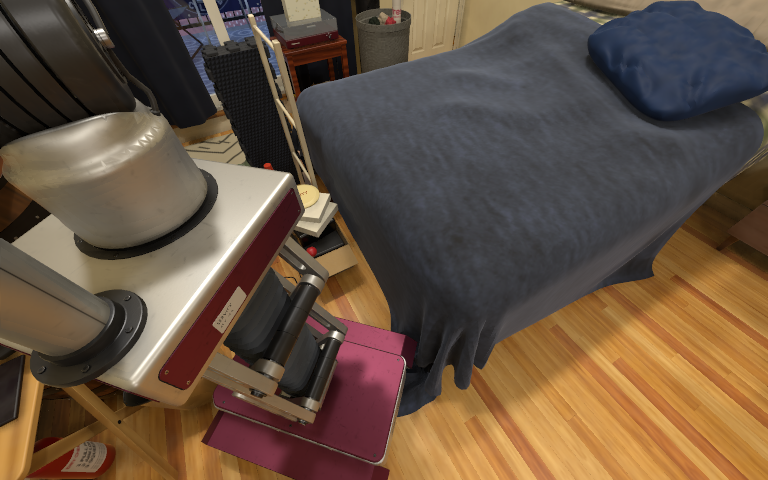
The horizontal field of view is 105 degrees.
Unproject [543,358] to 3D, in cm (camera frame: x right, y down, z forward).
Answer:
(69.3, 51.5, 128.8)

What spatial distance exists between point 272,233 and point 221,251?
74 millimetres

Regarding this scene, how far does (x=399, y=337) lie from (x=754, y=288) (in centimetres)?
180.8

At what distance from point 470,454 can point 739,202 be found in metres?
2.094

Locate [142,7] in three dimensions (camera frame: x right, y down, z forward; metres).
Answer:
(-1.418, -1.365, 1.740)

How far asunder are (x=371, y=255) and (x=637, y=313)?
1289 millimetres

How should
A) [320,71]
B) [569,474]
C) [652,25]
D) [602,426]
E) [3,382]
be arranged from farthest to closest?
[320,71]
[652,25]
[602,426]
[569,474]
[3,382]

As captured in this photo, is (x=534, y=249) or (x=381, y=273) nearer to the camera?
(x=534, y=249)

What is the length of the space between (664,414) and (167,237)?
1697 millimetres

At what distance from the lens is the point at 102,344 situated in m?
0.256

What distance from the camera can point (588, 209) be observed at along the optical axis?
3.130 feet

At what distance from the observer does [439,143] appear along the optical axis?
1204 mm

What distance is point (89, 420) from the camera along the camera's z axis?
1.186 metres

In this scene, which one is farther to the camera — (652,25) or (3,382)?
(652,25)

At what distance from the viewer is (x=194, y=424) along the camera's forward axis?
45.97 inches

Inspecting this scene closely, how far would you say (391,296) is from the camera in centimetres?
136.7

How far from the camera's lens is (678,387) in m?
1.202

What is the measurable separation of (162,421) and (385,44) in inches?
93.05

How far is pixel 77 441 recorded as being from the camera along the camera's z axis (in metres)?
0.791

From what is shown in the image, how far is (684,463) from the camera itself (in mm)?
1050

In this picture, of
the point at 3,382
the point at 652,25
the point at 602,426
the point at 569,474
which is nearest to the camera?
the point at 3,382

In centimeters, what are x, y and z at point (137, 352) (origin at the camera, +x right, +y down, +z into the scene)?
(-21.8, 10.0, 26.3)

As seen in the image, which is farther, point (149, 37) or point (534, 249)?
point (149, 37)
